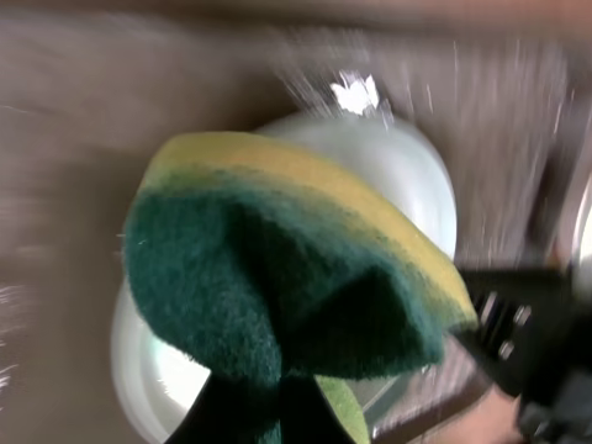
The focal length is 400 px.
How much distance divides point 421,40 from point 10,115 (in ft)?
0.545

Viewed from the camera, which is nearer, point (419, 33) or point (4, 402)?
point (4, 402)

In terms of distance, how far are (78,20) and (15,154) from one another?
1.74 inches

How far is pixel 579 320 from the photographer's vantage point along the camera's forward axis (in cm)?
18.1

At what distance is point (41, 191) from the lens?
121 millimetres

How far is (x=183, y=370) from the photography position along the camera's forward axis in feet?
0.582

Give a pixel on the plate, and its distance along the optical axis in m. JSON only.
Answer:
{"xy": [400, 167], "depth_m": 0.206}

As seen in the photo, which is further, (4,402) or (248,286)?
(4,402)

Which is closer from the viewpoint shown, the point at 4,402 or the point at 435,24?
the point at 4,402

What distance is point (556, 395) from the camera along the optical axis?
0.185 meters

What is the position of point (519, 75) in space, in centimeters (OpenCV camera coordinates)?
(12.5, -8.2, 23.4)

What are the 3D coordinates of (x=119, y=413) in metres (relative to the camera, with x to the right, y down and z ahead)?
(-0.078, 0.084, 0.168)

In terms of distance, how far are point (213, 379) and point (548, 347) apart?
0.176m

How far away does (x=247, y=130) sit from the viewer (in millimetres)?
153

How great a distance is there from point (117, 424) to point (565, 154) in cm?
32.7

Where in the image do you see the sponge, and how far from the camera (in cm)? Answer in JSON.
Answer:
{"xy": [289, 258], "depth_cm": 8.0}

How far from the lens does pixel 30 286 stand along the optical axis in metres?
0.129

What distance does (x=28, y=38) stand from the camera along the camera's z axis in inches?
4.18

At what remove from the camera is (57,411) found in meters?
0.152
